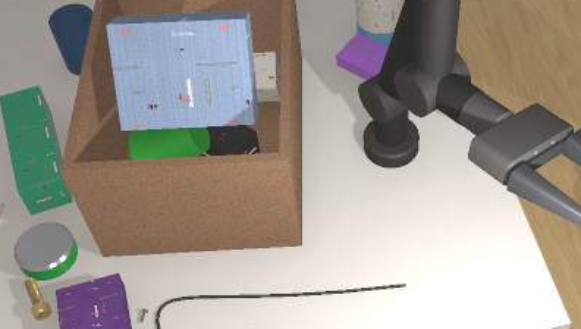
**The box @ 34,150 nearer to the lens than the point at 238,176?**
no

**Is the bolt @ 37,300 nearer the camera than the point at 388,19, or is it the reverse?**
the bolt @ 37,300

**What's the distance between the box @ 34,150 and the bolt @ 37,300?**
0.24 m

**The point at 437,38 or the point at 99,306, which one's closer?**
the point at 437,38

**At what distance from the camera does the point at 77,35 appear?**
1.55 m

